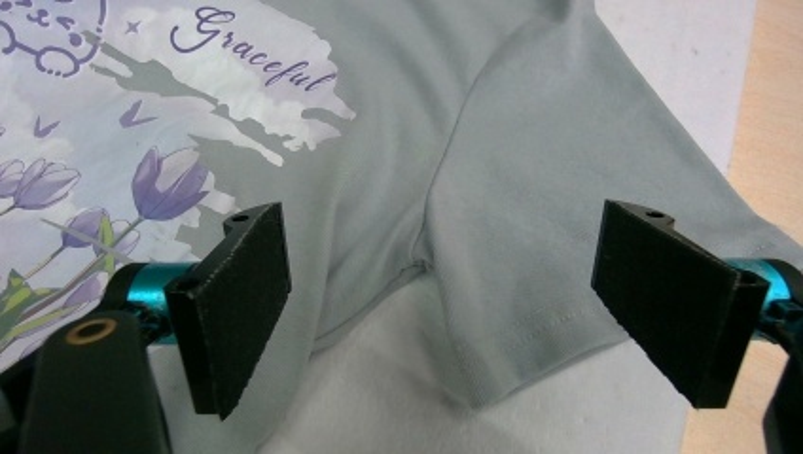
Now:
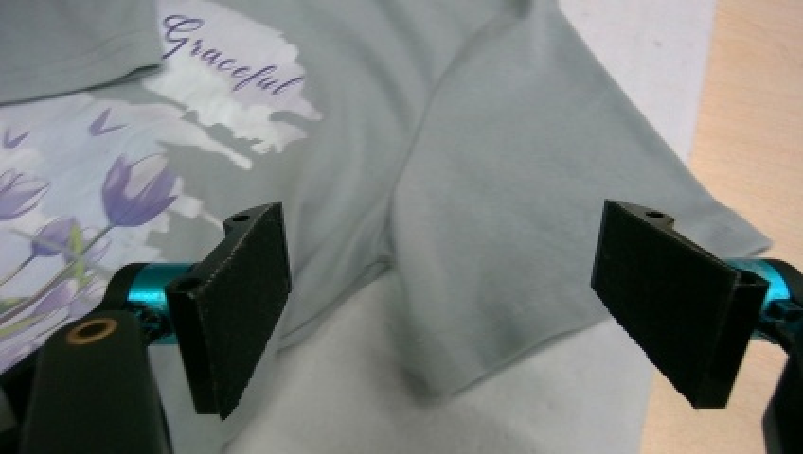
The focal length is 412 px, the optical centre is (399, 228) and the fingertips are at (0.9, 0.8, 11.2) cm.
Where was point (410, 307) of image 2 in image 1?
[448, 314]
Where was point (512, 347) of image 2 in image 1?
[549, 358]
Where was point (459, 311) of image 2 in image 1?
[495, 318]
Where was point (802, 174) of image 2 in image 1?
out of view
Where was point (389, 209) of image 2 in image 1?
[425, 212]
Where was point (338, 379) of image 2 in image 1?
[370, 384]
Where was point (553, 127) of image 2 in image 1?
[589, 134]
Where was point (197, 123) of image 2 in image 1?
[228, 118]
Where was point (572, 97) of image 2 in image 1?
[609, 104]
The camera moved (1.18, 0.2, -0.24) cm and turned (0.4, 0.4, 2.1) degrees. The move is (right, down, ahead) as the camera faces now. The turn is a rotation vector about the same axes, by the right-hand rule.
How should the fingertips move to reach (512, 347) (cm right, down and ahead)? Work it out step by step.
Match in image 1: (549, 358)
Lens distortion: small
With the camera's turn undone = (549, 358) rotated by (-0.4, -0.4, -2.1) degrees = (551, 355)
Parallax in x = 551 − 512 = 39 px
Pixels from centre = 551 − 399 = 152 px
Depth = (focal length × move right − pixels from centre × move ahead) ÷ parallax = (412 × 1.18 − 152 × (-0.24)) ÷ 39 = (486.16 − (-36.48)) ÷ 39 = 522.64 ÷ 39 = 13.4 cm
Right of the camera = (x − centre x) × depth ÷ focal length = (512 − 399) × 13.4 ÷ 412 = 3.7 cm
Down from the camera = (y − centre y) × depth ÷ focal length = (347 − 228) × 13.4 ÷ 412 = 3.9 cm
From the fingertips = (right, down, depth) − fingertips = (3.7, 3.9, 13.4) − (0.9, 0.8, 11.2) = (2.8, 3.1, 2.2) cm
Between the fingers? no
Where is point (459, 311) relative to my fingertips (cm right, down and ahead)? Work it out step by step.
Match in image 1: (495, 318)
Lens distortion: small
With the camera's turn undone = (495, 318) rotated by (-0.4, -0.4, -2.1) degrees = (495, 317)
Parallax in x = 495 − 459 = 36 px
Pixels from centre = 495 − 399 = 96 px
Depth = (focal length × move right − pixels from centre × move ahead) ÷ parallax = (412 × 1.18 − 96 × (-0.24)) ÷ 36 = (486.16 − (-23.04)) ÷ 36 = 509.2 ÷ 36 = 14.1 cm
Right of the camera = (x − centre x) × depth ÷ focal length = (459 − 399) × 14.1 ÷ 412 = 2.1 cm
Down from the camera = (y − centre y) × depth ÷ focal length = (311 − 228) × 14.1 ÷ 412 = 2.8 cm
From the fingertips = (right, down, depth) − fingertips = (2.1, 2.8, 14.1) − (0.9, 0.8, 11.2) = (1.2, 2.0, 2.9) cm
Between the fingers? no
